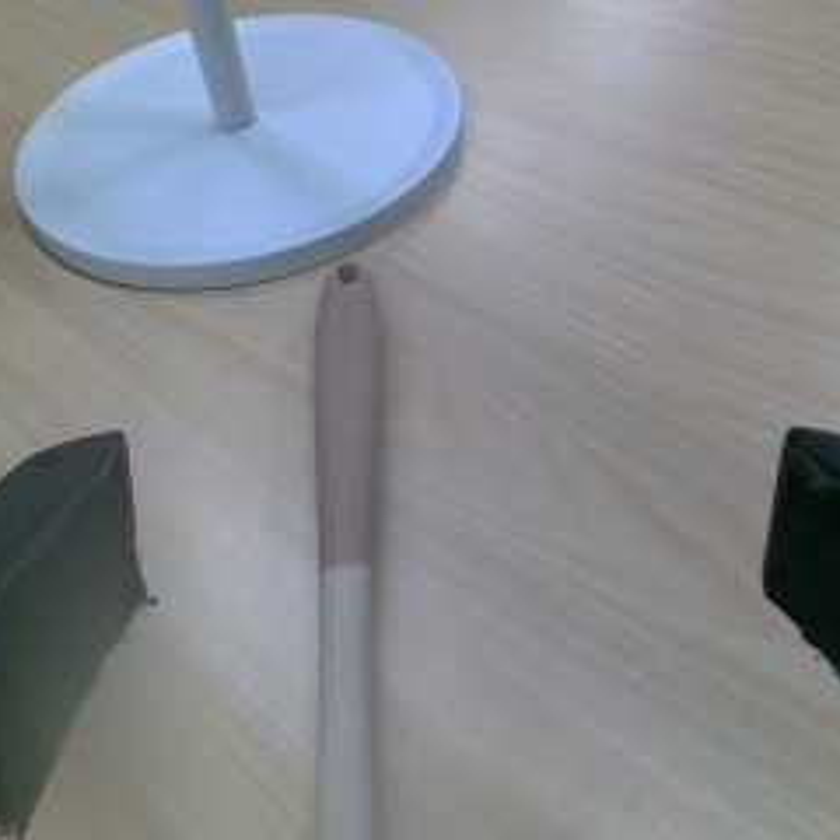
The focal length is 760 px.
the pale wooden handle span across = 2.0 cm
distance camera to the pale wooden handle = 26.3 cm
